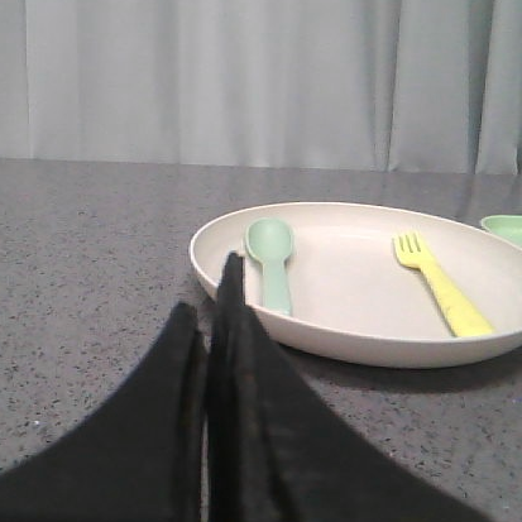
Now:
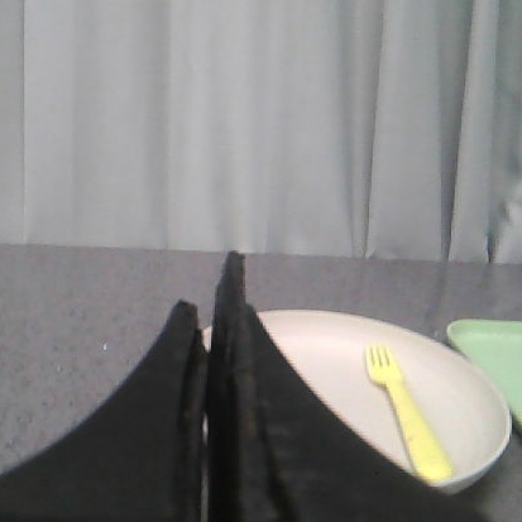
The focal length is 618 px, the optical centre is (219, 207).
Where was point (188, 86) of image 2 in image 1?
out of view
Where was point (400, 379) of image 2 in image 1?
[433, 262]
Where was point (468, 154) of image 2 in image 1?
[499, 57]
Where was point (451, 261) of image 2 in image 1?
[479, 172]
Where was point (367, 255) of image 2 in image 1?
[389, 169]
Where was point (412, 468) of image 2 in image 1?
[450, 331]
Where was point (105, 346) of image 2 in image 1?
[116, 238]
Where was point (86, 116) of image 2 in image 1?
[91, 20]
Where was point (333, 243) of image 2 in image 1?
[353, 156]
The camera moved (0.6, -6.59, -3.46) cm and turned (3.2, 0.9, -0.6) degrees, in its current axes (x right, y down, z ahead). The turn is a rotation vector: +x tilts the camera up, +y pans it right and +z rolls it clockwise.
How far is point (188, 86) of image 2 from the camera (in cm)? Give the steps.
Match in image 1: out of view, so can't triangulate
Depth ≈ 76.2 cm
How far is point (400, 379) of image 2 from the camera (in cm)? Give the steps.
Match in image 1: (433, 262)
Lens distortion: small
With the camera's turn undone = (433, 262) rotated by (-3.2, -0.9, 0.6) degrees = (423, 299)
Parallax in y = 299 − 379 = -80 px
Pixels from centre = 299 − 207 = 92 px
Depth = (focal length × move down − pixels from centre × move ahead) / parallax = (618 × (-6.59) − 92 × (-3.46)) / (-80) = (-4072.62 − (-318.32)) / (-80) = -3754.3 / (-80) = 46.9 cm
